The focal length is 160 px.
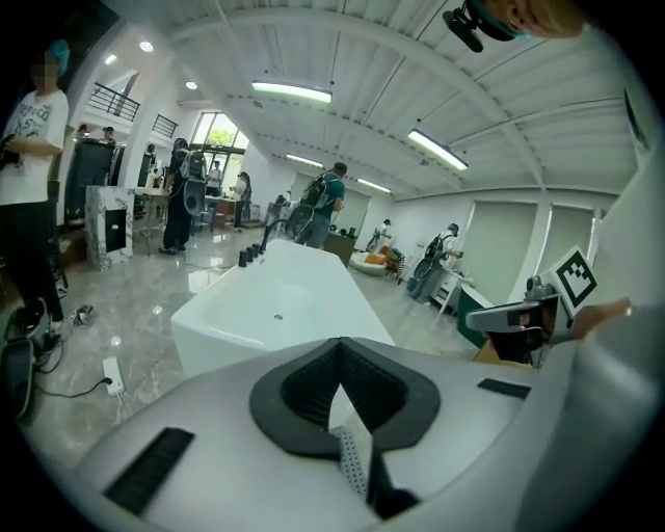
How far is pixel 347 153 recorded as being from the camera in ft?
12.413

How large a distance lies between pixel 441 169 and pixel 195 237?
5225 millimetres

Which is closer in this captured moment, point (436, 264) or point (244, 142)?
point (436, 264)

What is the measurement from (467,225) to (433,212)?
122.2 centimetres

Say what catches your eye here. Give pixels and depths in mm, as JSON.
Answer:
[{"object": "bathtub", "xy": [274, 301], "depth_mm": 602}]

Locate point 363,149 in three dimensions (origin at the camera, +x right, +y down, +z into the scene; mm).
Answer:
(709, -2828, 3325)

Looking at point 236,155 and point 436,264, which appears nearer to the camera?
point 436,264

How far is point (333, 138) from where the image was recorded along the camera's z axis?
3.197 meters

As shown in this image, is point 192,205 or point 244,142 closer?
point 192,205

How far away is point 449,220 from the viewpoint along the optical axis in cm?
339.0

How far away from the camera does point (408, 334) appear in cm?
167.1

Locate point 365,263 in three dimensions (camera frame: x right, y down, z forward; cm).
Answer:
(76.8, -0.9, 384.3)

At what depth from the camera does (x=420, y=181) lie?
3.932 m

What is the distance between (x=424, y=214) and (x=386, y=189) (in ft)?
4.768

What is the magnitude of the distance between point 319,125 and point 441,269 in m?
3.964

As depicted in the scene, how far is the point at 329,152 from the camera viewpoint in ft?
13.122

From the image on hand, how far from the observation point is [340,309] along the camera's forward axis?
2.334ft

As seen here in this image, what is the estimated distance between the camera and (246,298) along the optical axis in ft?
1.814
